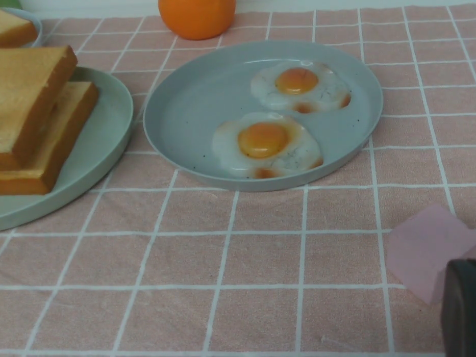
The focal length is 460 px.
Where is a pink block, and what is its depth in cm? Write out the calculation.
Position in the image: (427, 247)
Edge pixels: (401, 281), (456, 218)
Span in the image = √((456 − 401)² + (281 − 218)²) = 84 px
Actual span ≈ 4.6 cm
Distance from the camera = focal length × actual span ÷ span in the image = 460 × 4.6 ÷ 84 = 25.2 cm
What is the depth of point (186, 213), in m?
0.31
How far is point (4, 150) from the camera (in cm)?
30.3
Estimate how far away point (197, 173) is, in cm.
31.2
